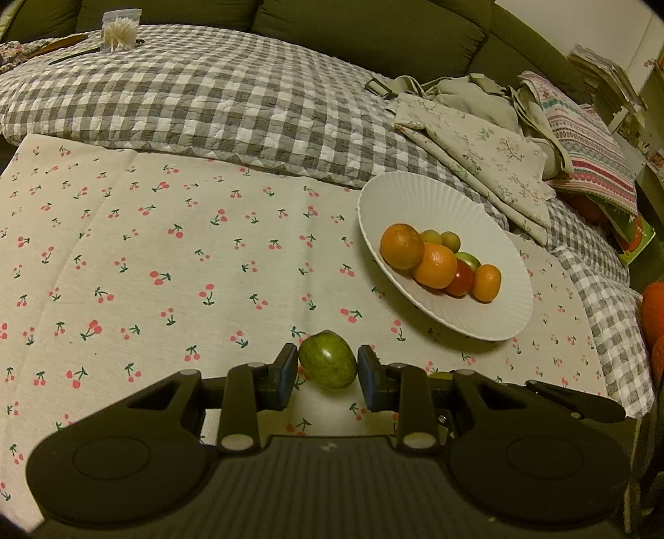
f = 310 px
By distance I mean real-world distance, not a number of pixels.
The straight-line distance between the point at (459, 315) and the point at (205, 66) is 16 in.
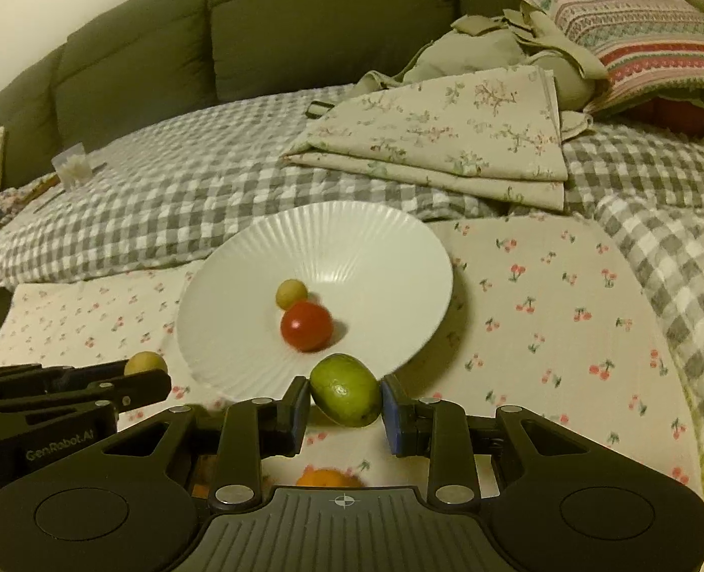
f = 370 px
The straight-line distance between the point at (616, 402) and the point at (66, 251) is 25 in.
